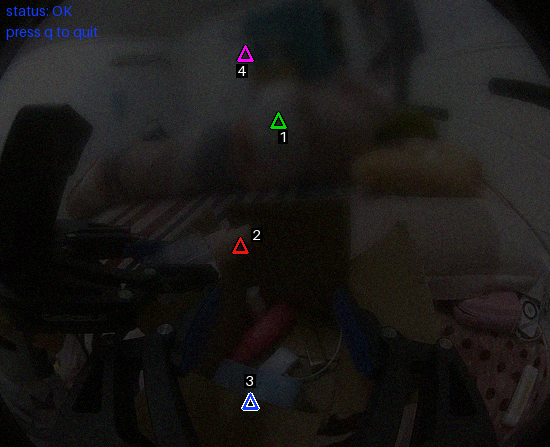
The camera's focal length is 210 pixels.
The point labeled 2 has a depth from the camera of 15.7 cm.
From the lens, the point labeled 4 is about 222.9 cm away.
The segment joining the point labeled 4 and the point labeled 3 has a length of 349.4 cm.
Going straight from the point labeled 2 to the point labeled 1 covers 50.2 cm.
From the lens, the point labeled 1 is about 53.4 cm away.
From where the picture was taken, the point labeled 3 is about 10.9 cm away.
